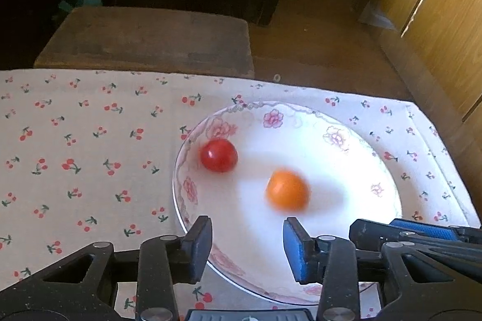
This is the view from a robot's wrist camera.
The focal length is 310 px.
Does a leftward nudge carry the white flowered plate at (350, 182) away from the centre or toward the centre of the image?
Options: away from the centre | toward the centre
toward the centre
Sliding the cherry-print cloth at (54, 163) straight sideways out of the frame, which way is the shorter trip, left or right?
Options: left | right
left
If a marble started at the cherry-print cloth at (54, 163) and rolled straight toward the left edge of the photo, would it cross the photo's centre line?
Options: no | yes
no
